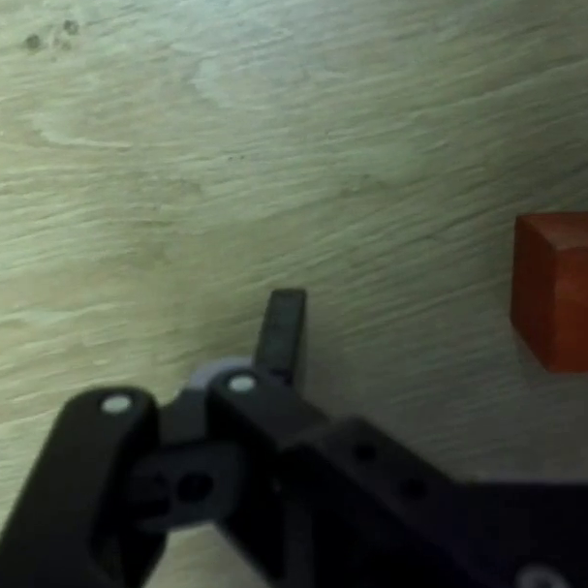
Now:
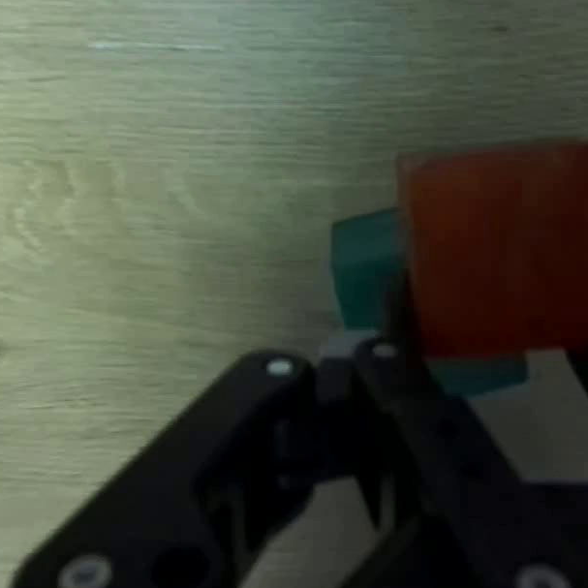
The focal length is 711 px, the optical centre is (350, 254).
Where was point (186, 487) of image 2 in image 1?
on the gripper
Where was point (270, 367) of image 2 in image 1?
on the gripper
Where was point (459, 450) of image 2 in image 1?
on the gripper
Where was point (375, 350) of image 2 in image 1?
on the gripper
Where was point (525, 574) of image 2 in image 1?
on the gripper
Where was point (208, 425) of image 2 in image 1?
on the gripper
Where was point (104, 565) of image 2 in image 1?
on the gripper
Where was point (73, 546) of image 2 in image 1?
on the gripper
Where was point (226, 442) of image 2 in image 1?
on the gripper
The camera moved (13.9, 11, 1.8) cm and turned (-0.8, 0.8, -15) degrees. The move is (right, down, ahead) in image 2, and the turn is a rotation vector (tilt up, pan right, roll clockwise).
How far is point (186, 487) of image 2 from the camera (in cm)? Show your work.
Same point in image 1: it moves with the camera, so can't triangulate
Estimated depth ≈ 9.1 cm
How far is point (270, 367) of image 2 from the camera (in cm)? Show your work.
Same point in image 1: it moves with the camera, so can't triangulate
Estimated depth ≈ 11.7 cm
